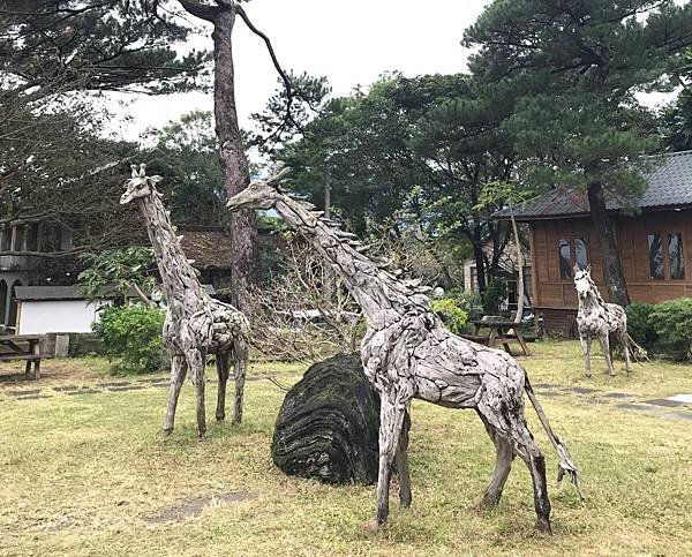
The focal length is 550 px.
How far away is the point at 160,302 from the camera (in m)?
15.4

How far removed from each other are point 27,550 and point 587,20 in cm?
1657

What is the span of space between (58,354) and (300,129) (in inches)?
395

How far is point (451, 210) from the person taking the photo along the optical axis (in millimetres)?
21312

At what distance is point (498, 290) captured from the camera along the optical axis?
19891 mm

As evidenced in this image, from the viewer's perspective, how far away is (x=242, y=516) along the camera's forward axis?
390 cm

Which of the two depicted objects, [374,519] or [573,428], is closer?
[374,519]

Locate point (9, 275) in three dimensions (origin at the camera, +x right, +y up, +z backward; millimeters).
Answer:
(-12850, 132, -21125)

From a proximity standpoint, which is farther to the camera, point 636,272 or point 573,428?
point 636,272

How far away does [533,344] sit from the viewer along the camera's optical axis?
16.1 metres

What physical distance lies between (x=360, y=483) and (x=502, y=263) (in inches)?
894

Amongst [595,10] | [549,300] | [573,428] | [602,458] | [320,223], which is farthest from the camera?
[549,300]

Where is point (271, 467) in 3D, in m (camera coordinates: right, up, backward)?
(-0.67, -1.71, -4.99)

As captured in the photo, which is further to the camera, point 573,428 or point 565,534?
point 573,428

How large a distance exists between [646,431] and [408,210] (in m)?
17.0

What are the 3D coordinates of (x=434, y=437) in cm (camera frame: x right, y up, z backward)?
(96, -174, -603)

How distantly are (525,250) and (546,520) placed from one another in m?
23.6

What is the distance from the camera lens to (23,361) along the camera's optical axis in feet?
45.2

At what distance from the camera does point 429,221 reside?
2227 cm

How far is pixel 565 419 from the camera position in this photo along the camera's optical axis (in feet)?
22.5

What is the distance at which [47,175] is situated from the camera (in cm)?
1388

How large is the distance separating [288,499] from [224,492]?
589 mm

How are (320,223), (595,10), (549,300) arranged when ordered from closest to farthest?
(320,223), (595,10), (549,300)
